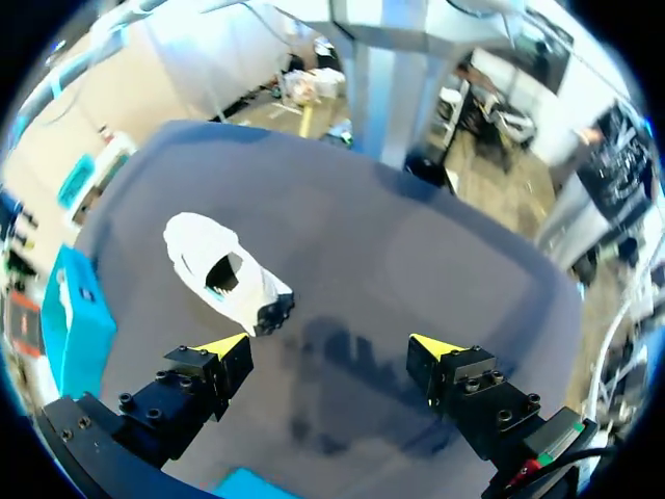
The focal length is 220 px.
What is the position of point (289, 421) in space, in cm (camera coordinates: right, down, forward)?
(-6.1, 24.7, 25.3)

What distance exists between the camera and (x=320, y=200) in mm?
405

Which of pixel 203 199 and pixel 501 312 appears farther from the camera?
pixel 203 199

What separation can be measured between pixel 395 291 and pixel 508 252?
275 millimetres

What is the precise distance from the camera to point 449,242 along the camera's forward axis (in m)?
0.359

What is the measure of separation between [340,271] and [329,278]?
0.063ft

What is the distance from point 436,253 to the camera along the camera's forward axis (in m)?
0.352

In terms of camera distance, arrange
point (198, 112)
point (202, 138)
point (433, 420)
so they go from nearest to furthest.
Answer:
1. point (433, 420)
2. point (202, 138)
3. point (198, 112)

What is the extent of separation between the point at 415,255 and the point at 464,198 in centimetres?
136.3

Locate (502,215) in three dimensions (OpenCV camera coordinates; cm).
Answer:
(131.4, -29.8, 128.7)

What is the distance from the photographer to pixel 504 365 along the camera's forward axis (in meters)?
0.259

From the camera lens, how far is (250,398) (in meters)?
0.267

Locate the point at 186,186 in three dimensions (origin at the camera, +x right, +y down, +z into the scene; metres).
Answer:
(-0.366, -0.172, 0.451)

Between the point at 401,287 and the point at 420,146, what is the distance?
2.260 ft

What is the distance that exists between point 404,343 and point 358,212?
23.6 centimetres

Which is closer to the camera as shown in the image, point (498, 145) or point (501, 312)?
point (501, 312)

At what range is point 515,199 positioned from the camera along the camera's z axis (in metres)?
1.354

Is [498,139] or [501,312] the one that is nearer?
[501,312]

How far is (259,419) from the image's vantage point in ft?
0.829

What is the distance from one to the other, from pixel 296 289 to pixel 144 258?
0.383m

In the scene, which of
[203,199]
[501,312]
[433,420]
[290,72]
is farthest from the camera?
[290,72]

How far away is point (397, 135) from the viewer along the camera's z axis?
2.197 ft

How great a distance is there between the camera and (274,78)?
2034mm
